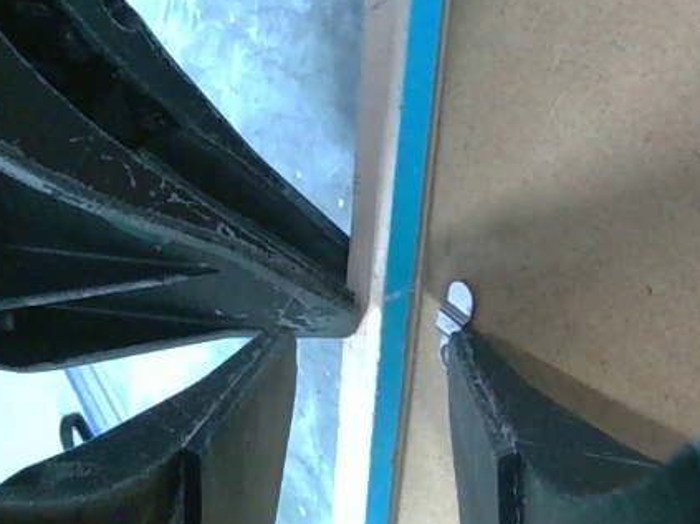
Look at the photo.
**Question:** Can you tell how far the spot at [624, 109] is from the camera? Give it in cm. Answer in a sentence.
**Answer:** The spot at [624, 109] appears at a camera distance of 11 cm.

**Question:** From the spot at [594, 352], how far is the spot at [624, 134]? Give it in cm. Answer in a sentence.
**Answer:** The actual distance between the spot at [594, 352] and the spot at [624, 134] is close to 4 cm.

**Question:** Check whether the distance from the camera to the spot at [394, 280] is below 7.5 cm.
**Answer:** No.

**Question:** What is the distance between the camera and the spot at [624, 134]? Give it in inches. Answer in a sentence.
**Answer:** From the viewpoint of this photo, the spot at [624, 134] is 4 in away.

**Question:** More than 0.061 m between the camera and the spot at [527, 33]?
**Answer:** Yes.

